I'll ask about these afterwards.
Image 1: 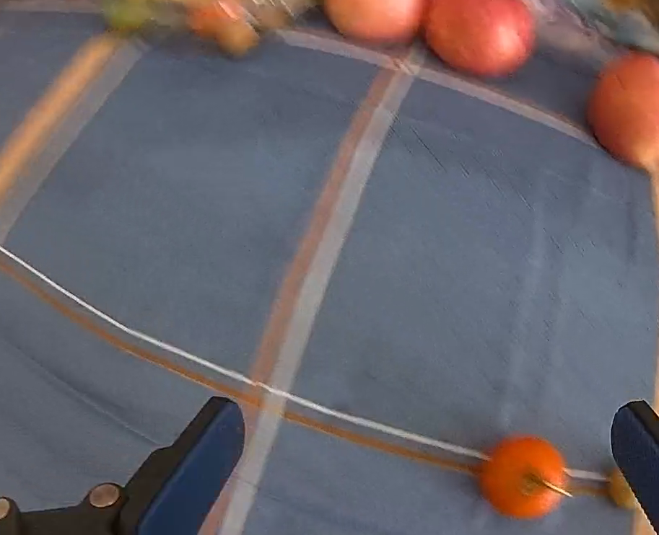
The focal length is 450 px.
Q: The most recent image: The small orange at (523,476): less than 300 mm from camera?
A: Yes
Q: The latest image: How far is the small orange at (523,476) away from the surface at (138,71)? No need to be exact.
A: 325 mm
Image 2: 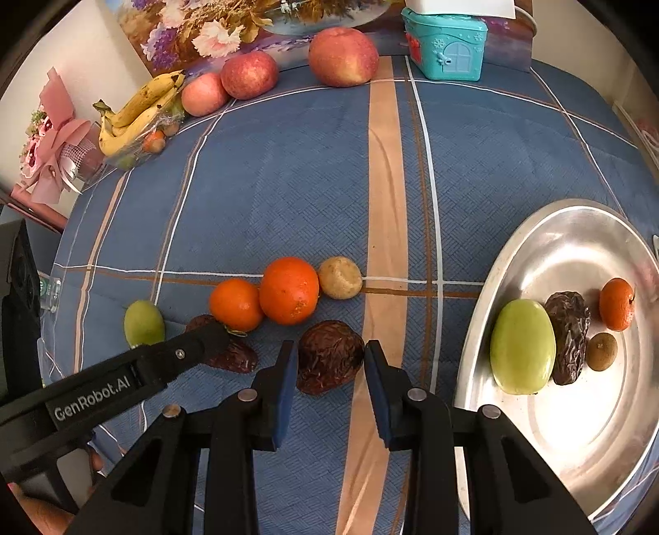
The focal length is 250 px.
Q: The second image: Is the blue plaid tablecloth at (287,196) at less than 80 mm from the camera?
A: No
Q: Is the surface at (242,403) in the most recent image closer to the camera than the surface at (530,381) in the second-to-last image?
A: Yes
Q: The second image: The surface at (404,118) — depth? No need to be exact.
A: 170 mm
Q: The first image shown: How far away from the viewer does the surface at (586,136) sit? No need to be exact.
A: 256 mm
